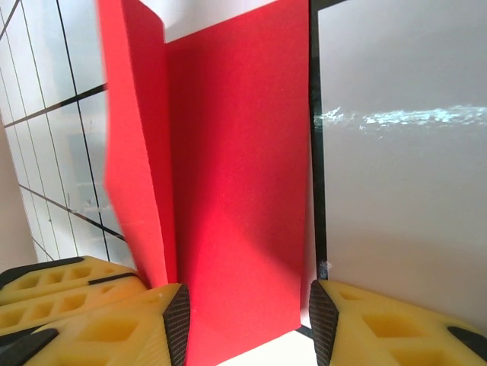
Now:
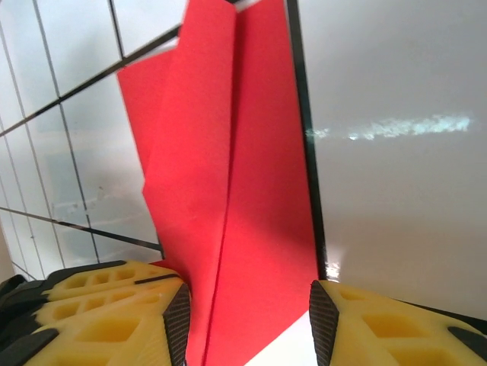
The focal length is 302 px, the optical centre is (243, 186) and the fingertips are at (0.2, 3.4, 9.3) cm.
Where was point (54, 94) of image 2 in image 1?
[73, 91]
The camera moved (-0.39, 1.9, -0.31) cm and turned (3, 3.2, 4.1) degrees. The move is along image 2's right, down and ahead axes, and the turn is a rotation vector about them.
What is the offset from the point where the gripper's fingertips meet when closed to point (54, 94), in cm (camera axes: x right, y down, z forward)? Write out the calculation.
Match in image 1: (73, 91)
Lens distortion: small
Without the rotation = (73, 91) rotated by (-3, -3.2, -4.1) degrees = (47, 118)
Shift in y = 118 - 94 = 24 px
Pixels from centre = 118 - 186 = -68 px
Depth = (focal length × move down - pixels from centre × move ahead) / shift = (302 × 1.9 - (-68) × (-0.31)) / 24 = (573.8 - 21.08) / 24 = 552.72 / 24 = 23.0 cm
Right of the camera ≈ -14.6 cm
Down from the camera ≈ -7.1 cm
Offset = (right, down, depth) - fingertips = (-14.6, -7.1, 23.0) - (0.2, 3.4, 9.3) = (-14.8, -10.5, 13.7) cm
Between the fingers? no
